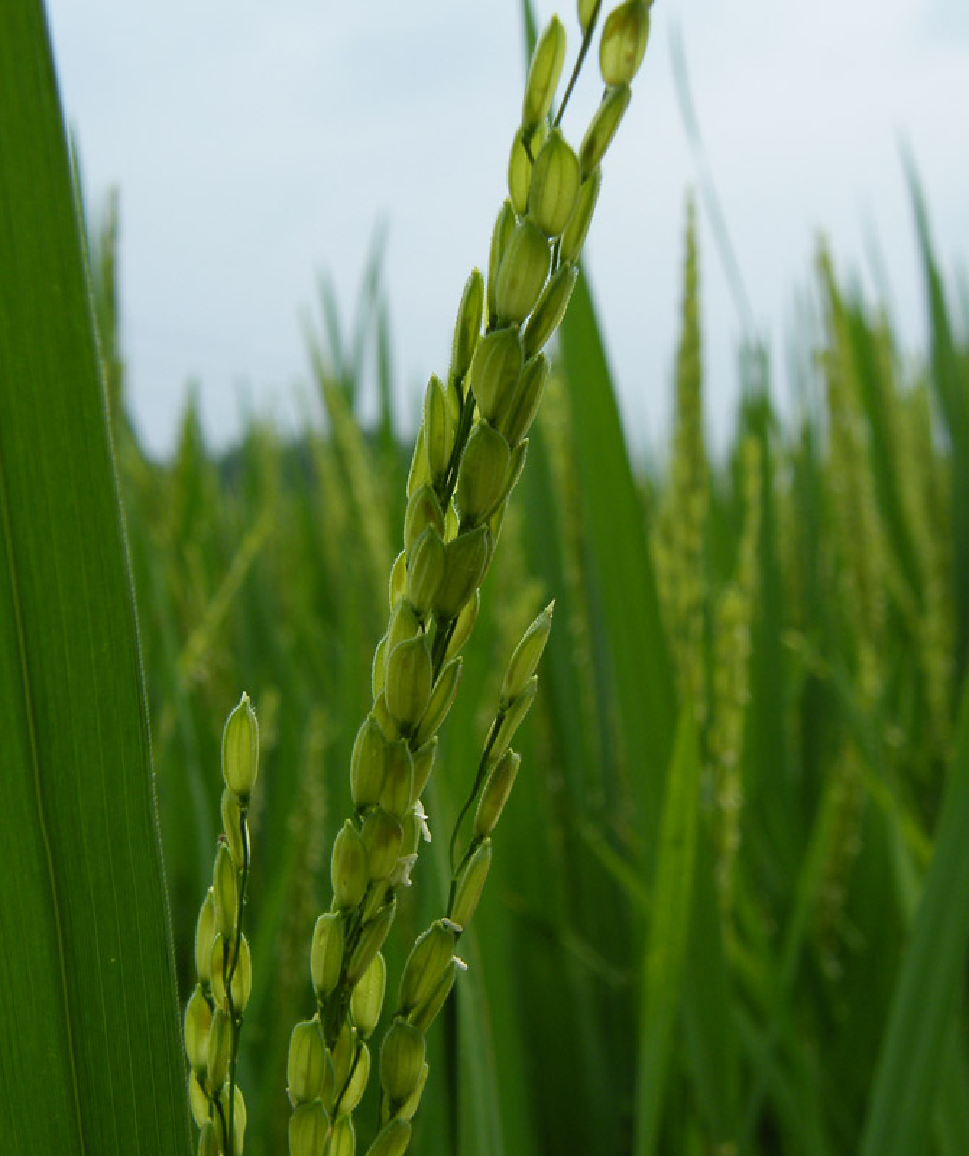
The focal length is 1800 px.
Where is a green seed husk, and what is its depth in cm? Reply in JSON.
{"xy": [498, 253], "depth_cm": 11.7}
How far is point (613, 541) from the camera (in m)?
0.21
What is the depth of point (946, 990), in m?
0.18
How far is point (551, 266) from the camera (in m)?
0.12
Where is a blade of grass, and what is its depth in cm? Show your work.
Pixel: (618, 564)
Edges: (579, 278), (648, 850)
Span in pixels = √((648 - 579)² + (850 - 278)²) = 576 px
True span ≈ 6.8 cm
Distance from the camera = focal length × true span / span in pixels = 1800 × 6.8 / 576 = 21.2 cm
